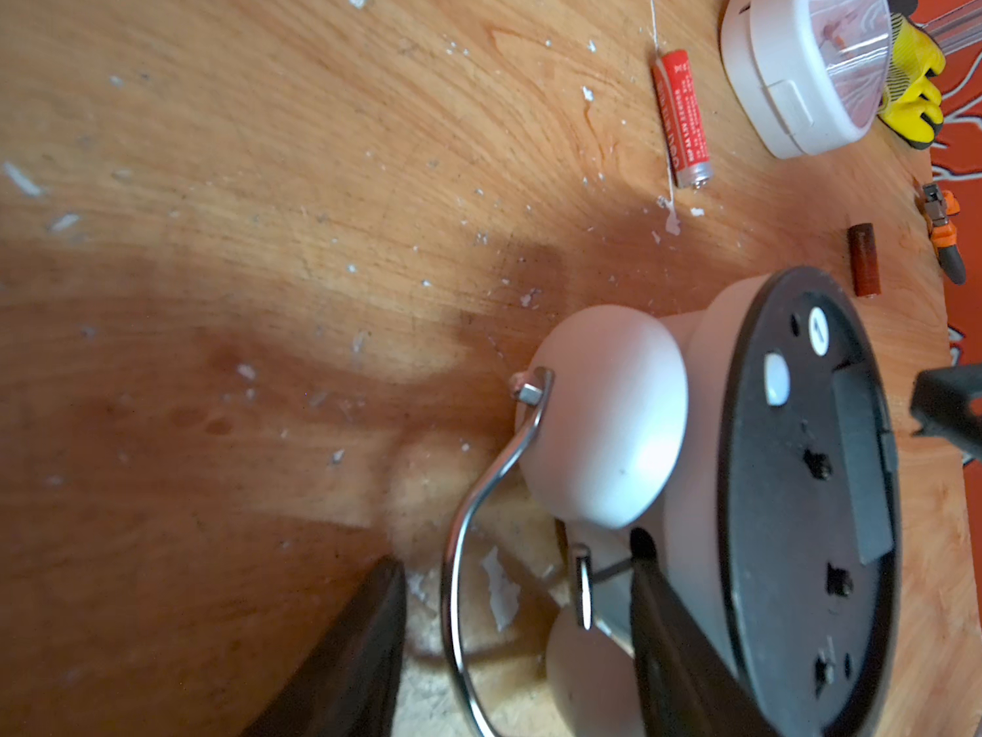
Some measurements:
how far should the hand go to the side and up or down to be in front of the red battery at 674,78
I need it in cm.
Right 5.9 cm, up 9.4 cm
does the gripper need to shift left to line up with the small brown cylinder at 866,277
Return a boolean.
False
How far forward is the small brown cylinder at 866,277, measured from the fingertips along where the gripper points (cm)?
23.1 cm
Quick one: depth of the red battery at 674,78 (cm)?
17.2 cm
